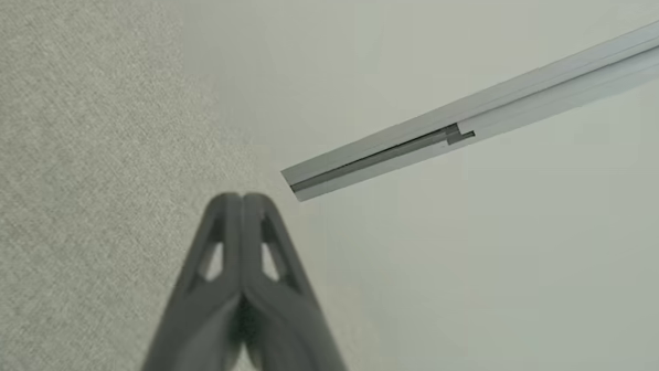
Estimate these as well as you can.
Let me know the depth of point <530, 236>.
81.2 cm
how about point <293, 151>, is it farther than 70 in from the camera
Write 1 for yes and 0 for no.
0
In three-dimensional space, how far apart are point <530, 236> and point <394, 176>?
21.0 cm
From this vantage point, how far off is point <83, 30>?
25.8 cm
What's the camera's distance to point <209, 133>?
35.1 cm
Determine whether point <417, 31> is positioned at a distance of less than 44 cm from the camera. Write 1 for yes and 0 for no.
0
